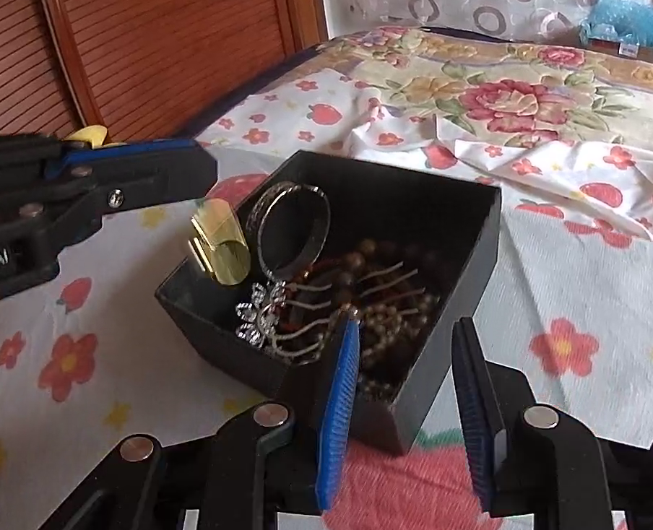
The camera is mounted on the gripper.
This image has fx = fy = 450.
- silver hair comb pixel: (258, 314)
